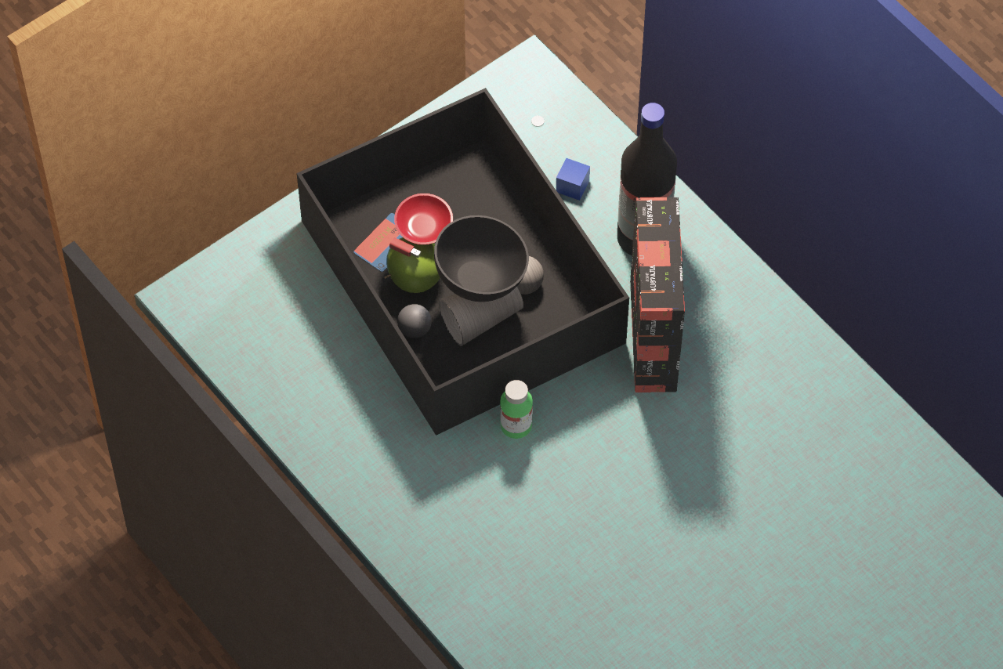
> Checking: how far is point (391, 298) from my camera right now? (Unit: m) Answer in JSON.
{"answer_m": 4.17}
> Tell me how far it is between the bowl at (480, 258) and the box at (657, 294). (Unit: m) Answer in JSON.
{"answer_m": 0.31}
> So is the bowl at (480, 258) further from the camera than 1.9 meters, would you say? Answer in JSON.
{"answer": true}
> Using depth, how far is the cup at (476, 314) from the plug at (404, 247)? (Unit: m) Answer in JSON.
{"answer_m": 0.14}
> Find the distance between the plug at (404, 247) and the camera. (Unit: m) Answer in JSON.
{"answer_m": 4.10}
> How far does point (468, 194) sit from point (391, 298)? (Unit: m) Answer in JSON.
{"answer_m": 0.21}
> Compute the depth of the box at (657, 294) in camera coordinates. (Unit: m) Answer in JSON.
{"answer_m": 3.93}
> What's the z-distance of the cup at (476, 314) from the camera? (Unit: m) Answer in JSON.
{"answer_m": 4.09}
